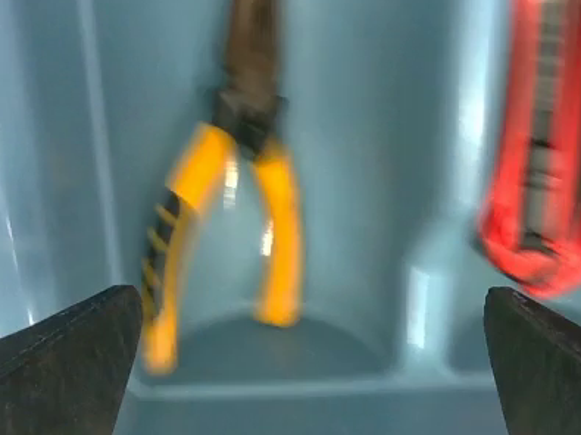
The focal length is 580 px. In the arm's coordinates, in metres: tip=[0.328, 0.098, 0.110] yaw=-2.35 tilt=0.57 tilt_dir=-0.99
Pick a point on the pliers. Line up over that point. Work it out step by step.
Pliers: pixel (249, 105)
Spot straight below the gripper: (291, 207)
Gap right in the picture ≈ -0.015 m
Gap up in the picture ≈ 0.041 m
Picture right, in the arm's axes = (cos(yaw), sin(yaw)) = (cos(-2.35), sin(-2.35)) = (-0.703, -0.711)
Picture up, in the arm's axes = (-sin(yaw), cos(yaw)) = (0.711, -0.703)
Move = gap right · picture right + gap up · picture up = -0.015 · (-0.703, -0.711) + 0.041 · (0.711, -0.703) = (0.040, -0.018) m
New position = tip + move = (0.328, 0.098) + (0.040, -0.018) = (0.368, 0.080) m
Length of the move = √(0.040² + (-0.018)²) = 0.044 m
Lined up before moving (within 0.02 m)? 0.044 ≥ 0.02, so no
